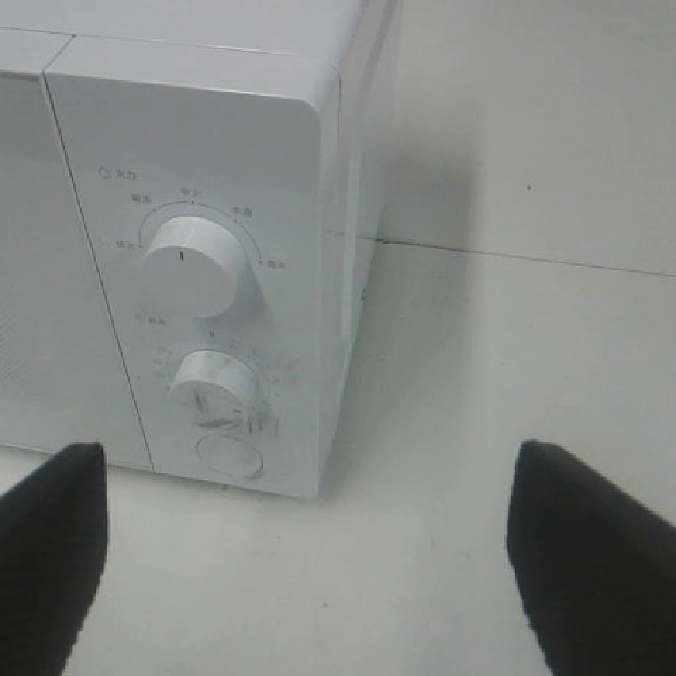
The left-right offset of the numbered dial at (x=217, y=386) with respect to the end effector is 0.036 metres to the left.
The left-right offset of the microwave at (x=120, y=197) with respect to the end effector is 0.067 metres to the left.
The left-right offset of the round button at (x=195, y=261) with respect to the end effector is 0.039 metres to the left.
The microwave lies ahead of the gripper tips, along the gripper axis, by 0.160 metres.
